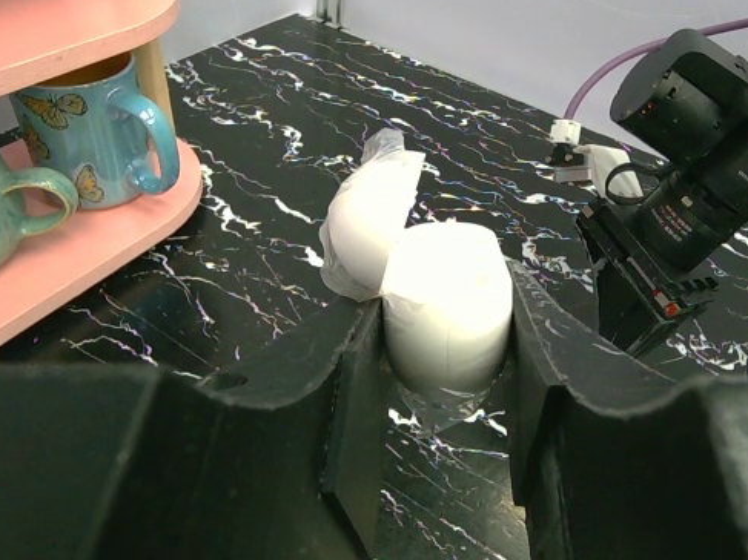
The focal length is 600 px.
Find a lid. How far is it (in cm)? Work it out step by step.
Location: (363, 217)
Opposite edges: (331, 197), (404, 226)
Apparent size = sqrt((404 - 331)^2 + (226 - 197)^2) = 79 px
True size ≈ 1.5 cm
Distance from the camera = focal length * true size / apparent size = 600 * 1.5 / 79 = 11.4 cm
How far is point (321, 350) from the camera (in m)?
0.087
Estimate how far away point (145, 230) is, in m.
0.472
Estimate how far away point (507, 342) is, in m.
0.115
